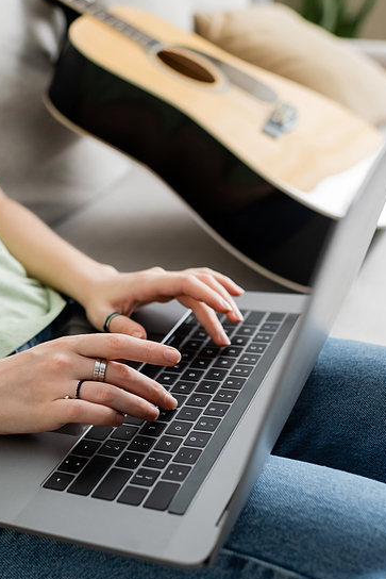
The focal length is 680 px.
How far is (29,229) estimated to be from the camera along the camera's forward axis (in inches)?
34.9

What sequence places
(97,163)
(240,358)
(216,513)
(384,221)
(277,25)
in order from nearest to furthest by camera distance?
(216,513)
(240,358)
(384,221)
(97,163)
(277,25)

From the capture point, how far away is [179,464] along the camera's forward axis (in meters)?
0.56

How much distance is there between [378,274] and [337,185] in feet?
0.64

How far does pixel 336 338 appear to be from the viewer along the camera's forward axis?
84 cm

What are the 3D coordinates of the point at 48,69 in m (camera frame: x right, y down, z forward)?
(-0.26, -0.39, 1.19)

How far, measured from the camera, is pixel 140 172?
1459 mm

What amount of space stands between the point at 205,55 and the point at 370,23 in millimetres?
2217

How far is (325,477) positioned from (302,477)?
0.02m

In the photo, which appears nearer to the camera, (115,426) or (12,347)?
(115,426)

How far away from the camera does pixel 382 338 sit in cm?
102

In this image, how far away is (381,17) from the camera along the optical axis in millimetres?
3203

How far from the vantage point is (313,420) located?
74cm

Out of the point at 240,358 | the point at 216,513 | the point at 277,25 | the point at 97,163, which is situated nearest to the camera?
the point at 216,513

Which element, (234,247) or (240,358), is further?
(234,247)

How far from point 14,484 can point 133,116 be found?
71 cm

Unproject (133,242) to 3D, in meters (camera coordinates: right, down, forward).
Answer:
(-0.10, -0.08, 1.15)

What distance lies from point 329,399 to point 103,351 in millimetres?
269

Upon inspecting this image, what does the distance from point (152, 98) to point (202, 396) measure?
61 centimetres

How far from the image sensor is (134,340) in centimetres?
61

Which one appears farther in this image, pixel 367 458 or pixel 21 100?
pixel 21 100

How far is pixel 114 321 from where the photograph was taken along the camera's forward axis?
0.75 m

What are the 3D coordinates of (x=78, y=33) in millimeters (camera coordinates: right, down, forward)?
(-197, -439, 1149)
